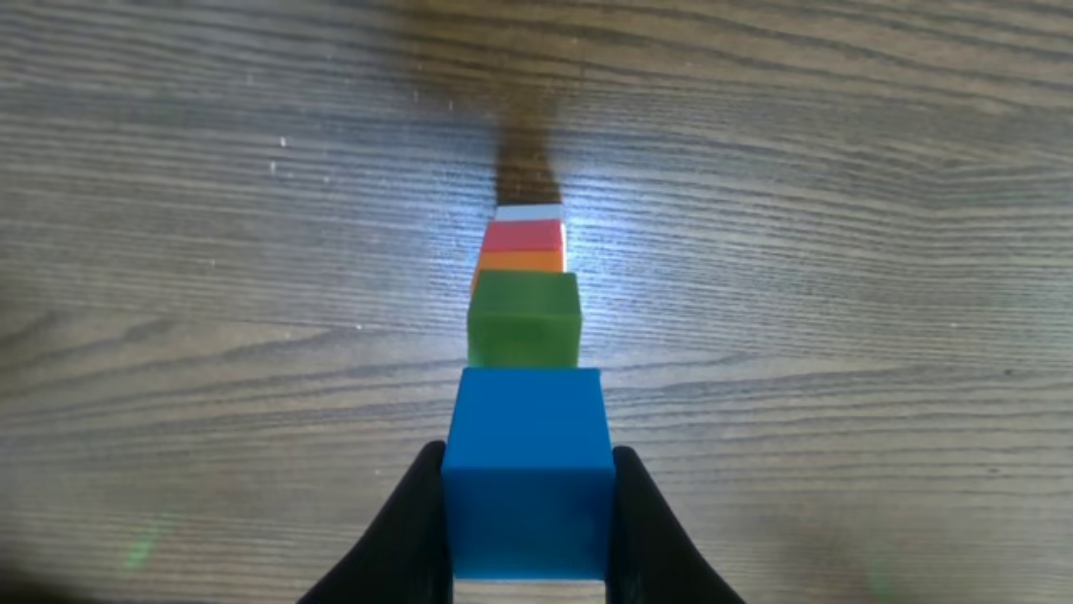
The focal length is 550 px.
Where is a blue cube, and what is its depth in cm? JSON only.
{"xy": [527, 472], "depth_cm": 8.1}
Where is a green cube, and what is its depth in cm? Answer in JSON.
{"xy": [523, 304], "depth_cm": 13.1}
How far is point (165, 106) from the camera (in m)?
0.200
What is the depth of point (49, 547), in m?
0.300
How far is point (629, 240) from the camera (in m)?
0.223
